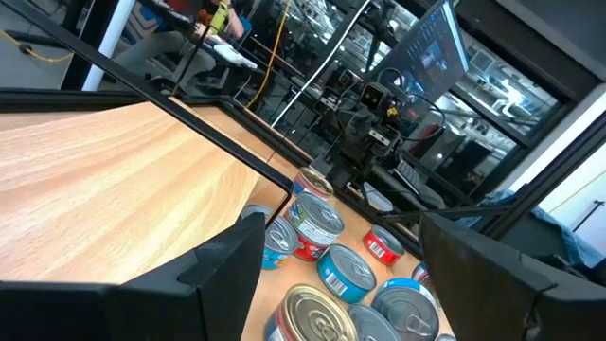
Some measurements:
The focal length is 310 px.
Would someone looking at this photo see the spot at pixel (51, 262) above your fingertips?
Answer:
No.
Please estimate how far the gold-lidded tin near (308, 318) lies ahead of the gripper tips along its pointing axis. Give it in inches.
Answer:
About 5.1 inches along the axis.
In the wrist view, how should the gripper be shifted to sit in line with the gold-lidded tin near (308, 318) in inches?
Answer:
You'd go 0.3 inches left and 6.8 inches down.
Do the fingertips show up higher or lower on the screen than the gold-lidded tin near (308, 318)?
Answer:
In the photo, the fingertips appear higher than the gold-lidded tin near (308, 318).
